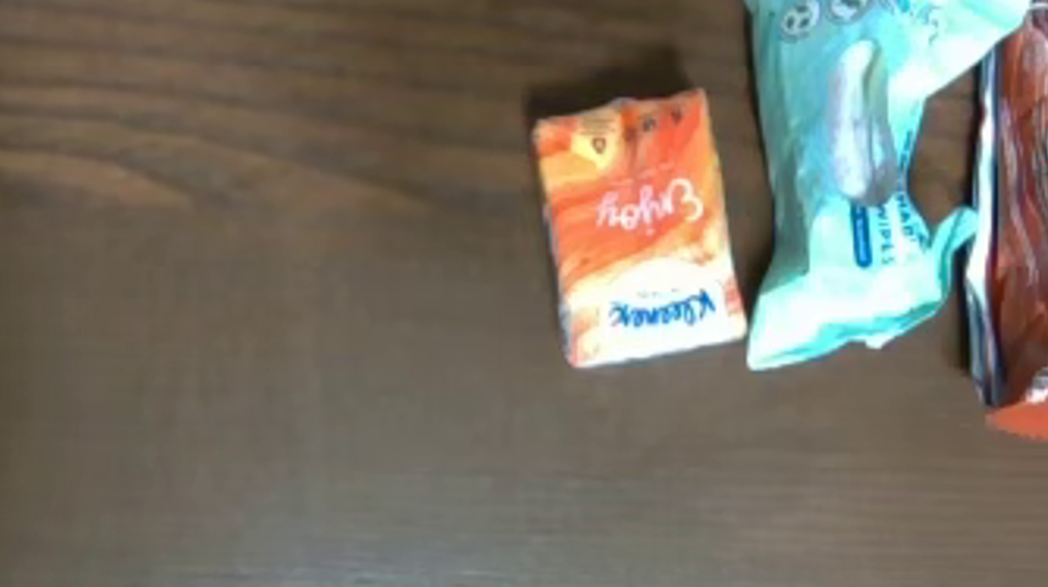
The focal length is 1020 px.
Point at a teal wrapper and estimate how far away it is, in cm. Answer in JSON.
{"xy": [880, 26], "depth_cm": 28.4}
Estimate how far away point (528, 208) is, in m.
0.32
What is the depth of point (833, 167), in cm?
28.7
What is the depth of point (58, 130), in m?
0.32
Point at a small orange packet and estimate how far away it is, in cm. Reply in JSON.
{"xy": [622, 152], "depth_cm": 29.5}
